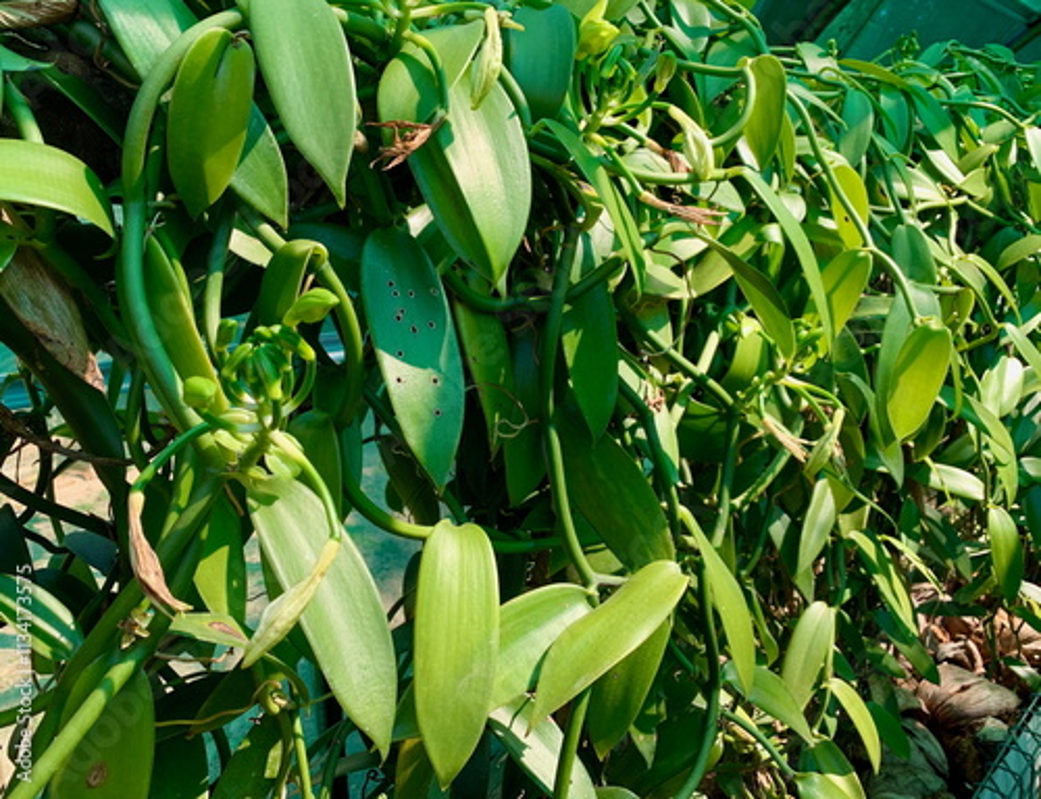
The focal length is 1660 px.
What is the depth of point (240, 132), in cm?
83.9
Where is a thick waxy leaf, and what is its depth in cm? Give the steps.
Position in the image: (332, 604)
Edges: (273, 477), (388, 748)
Apparent span = sqrt((388 - 273)^2 + (748 - 477)^2) = 294 px
True span ≈ 14.3 cm
Distance from the camera = focal length * true span / apparent span = 1660 * 14.3 / 294 = 80.7 cm
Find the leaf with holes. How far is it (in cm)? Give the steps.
Position in the image: (415, 346)
Edges: (388, 229), (446, 481)
Apparent span = sqrt((446 - 388)^2 + (481 - 229)^2) = 259 px
True span ≈ 14.2 cm
Distance from the camera = focal length * true span / apparent span = 1660 * 14.2 / 259 = 91.0 cm
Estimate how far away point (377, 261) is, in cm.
91.6
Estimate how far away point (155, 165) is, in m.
0.841
